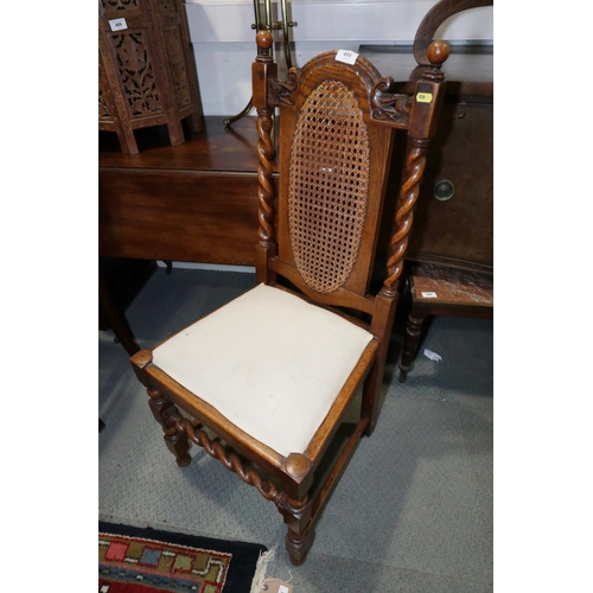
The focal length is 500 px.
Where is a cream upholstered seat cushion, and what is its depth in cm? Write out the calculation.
Position in the image: (267, 363)
Edges: (153, 356), (350, 370)
Size in the image = sqrt((350 - 153)**2 + (370 - 356)**2) = 197 px
Real size ~ 41.8 cm
Depth = focal length * real size / size in the image = 500 * 41.8 / 197 = 106.1 cm
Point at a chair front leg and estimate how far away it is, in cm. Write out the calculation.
Position in the image: (170, 426)
Edges: (153, 389), (186, 465)
Size in the image = sqrt((186 - 153)**2 + (465 - 389)**2) = 83 px
Real size ~ 20.1 cm
Depth = focal length * real size / size in the image = 500 * 20.1 / 83 = 121.1 cm
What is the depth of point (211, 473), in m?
1.359
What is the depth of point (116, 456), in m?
1.414
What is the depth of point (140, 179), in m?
1.328
